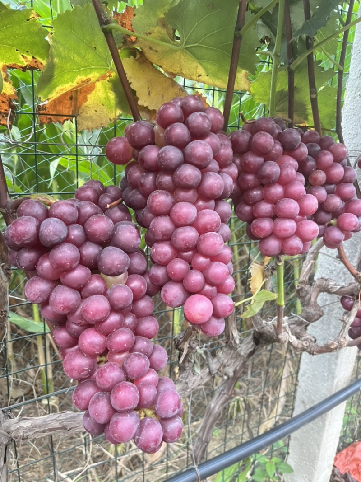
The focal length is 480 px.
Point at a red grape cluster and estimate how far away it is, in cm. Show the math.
Location: (99, 311)
Edge pixels: (58, 201), (150, 452)
Apparent size = √((150 − 58)² + (452 − 201)²) = 267 px
Real size ≈ 19.1 cm
Distance from the camera = focal length × real size / apparent size = 480 × 19.1 / 267 = 34.3 cm
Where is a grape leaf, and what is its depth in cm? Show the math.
Location: (74, 53)
Edge pixels: (54, 98), (92, 6)
Apparent size = √((92 − 54)² + (98 − 6)²) = 100 px
Real size ≈ 8.9 cm
Distance from the camera = focal length × real size / apparent size = 480 × 8.9 / 100 = 42.7 cm
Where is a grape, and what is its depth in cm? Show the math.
Location: (149, 435)
Edge pixels: (147, 453), (150, 417)
Apparent size = √((150 − 147)² + (453 − 417)²) = 36 px
Real size ≈ 2.5 cm
Distance from the camera = focal length × real size / apparent size = 480 × 2.5 / 36 = 33.3 cm
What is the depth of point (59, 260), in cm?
32.8
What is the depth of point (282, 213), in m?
0.418
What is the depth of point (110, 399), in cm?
33.0
